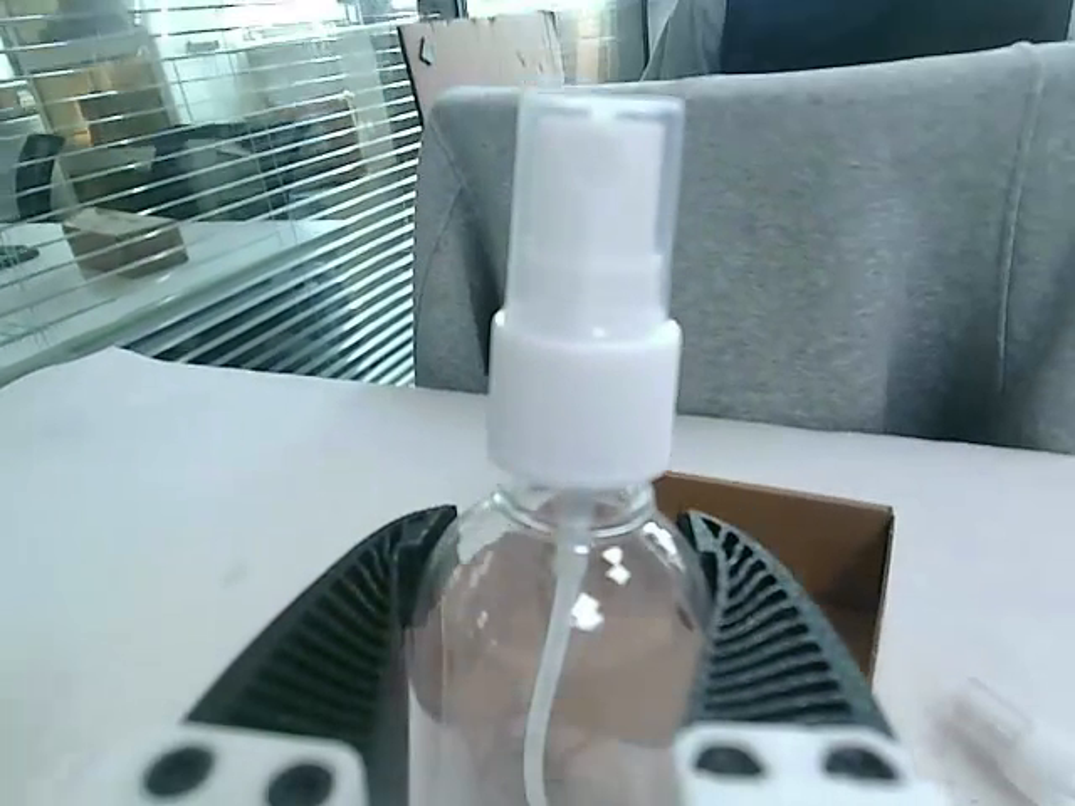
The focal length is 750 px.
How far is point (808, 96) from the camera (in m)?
0.386
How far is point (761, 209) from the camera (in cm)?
41.2
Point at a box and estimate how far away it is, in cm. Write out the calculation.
Location: (113, 242)
Edge pixels: (68, 239), (184, 246)
Apparent size = √((184 - 68)² + (246 - 239)²) = 116 px
Physical size ≈ 13.0 cm
Depth = focal length × physical size / apparent size = 750 × 13.0 / 116 = 84.1 cm
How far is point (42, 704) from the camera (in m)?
0.325
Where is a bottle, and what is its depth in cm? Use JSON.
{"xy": [555, 637], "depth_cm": 9.8}
